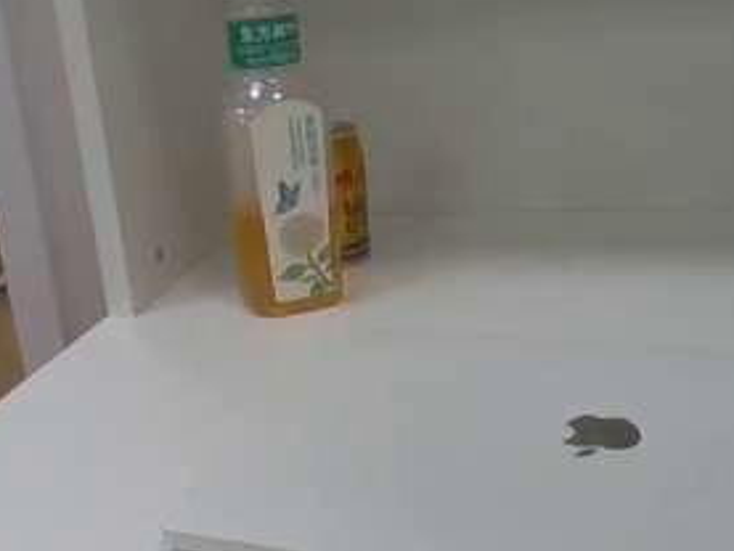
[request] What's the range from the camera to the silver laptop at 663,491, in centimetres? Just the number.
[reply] 39.2
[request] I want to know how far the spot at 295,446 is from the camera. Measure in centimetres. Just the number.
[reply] 44.7
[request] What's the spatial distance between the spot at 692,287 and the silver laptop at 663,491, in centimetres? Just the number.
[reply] 26.5
